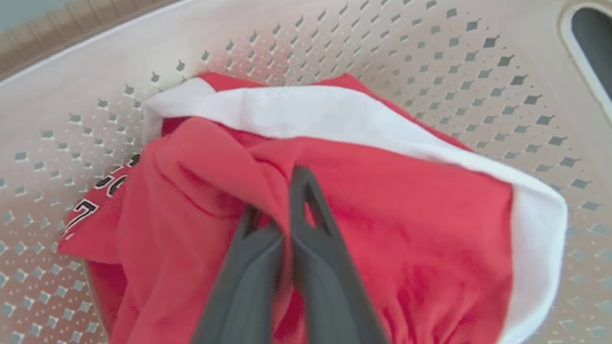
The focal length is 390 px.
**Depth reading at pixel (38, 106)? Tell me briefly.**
About 0.163 meters from the camera.

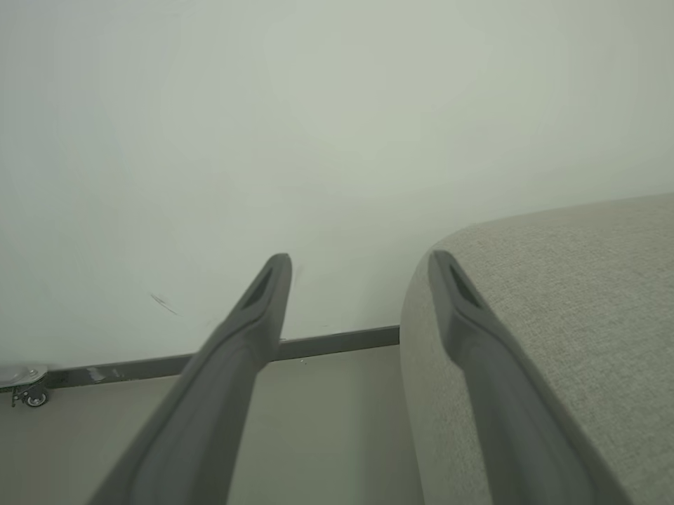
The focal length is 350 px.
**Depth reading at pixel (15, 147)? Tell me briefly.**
About 0.549 meters from the camera.

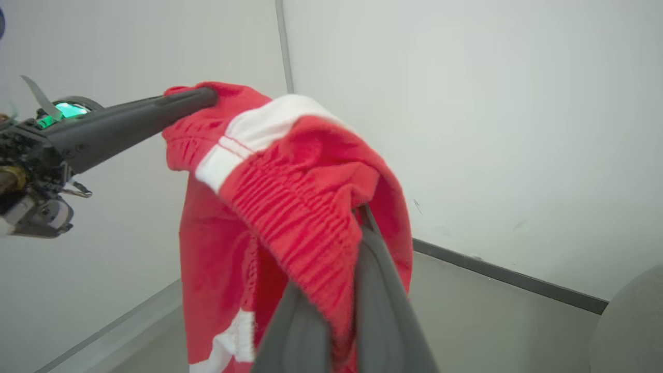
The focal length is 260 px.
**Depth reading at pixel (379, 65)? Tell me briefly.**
About 0.698 meters from the camera.

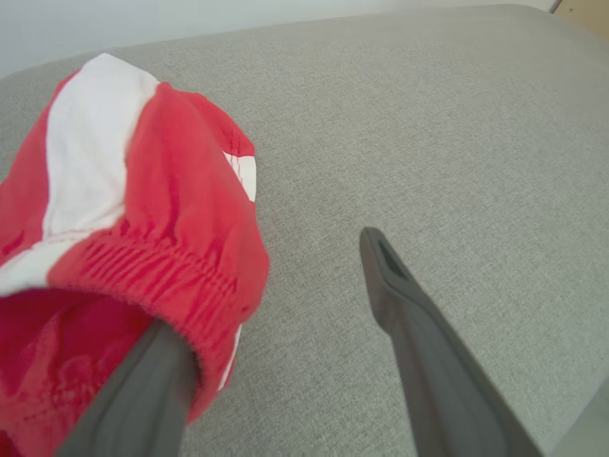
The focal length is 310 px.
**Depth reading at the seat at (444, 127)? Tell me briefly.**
About 0.285 meters from the camera.

